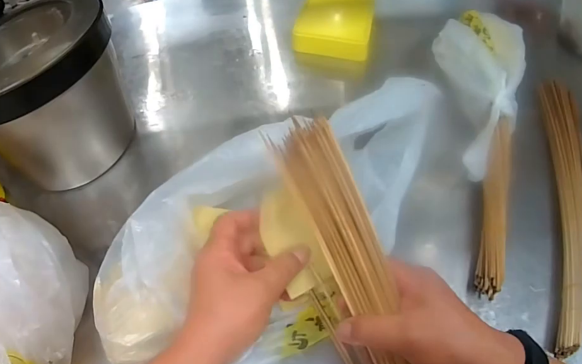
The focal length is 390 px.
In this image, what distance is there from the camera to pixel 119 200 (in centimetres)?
43.4

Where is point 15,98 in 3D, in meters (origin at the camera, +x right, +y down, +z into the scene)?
(-0.250, -0.076, 0.286)

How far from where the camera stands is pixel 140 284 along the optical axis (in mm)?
304

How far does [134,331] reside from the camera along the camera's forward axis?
0.299m

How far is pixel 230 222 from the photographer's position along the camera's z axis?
299 millimetres

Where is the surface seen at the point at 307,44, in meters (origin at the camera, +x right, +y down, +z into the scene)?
(0.031, -0.205, 0.562)

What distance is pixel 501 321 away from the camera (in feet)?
1.108

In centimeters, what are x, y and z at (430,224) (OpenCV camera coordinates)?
(16.8, 5.2, 44.1)

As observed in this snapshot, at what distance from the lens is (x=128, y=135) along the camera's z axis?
472mm

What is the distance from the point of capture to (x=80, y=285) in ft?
1.082

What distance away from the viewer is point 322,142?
27.9 centimetres

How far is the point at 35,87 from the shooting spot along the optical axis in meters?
0.297
